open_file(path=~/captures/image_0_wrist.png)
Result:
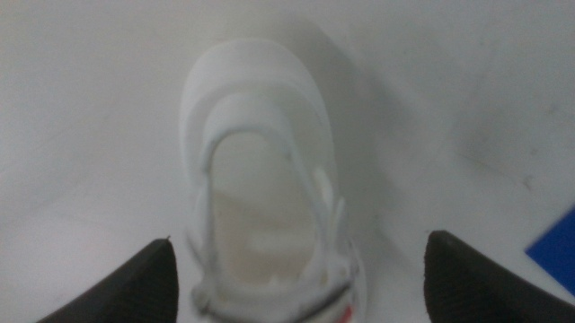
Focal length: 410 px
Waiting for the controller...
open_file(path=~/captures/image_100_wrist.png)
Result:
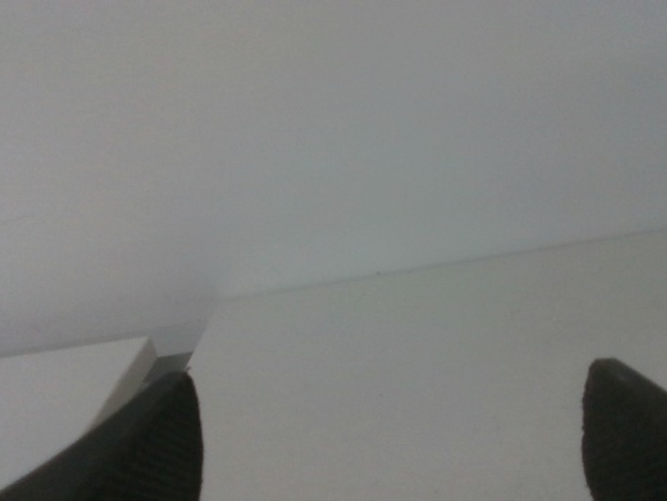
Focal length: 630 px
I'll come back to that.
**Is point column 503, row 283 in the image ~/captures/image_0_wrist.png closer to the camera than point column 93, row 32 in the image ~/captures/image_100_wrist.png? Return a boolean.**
true

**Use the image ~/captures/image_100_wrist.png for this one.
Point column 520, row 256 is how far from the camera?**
62.2 cm

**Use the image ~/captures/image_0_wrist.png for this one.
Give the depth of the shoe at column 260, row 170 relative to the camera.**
14.5 cm

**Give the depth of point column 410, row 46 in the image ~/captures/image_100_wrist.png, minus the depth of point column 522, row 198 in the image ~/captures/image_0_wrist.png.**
40.8 cm

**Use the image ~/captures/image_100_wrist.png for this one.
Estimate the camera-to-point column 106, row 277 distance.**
68.6 cm

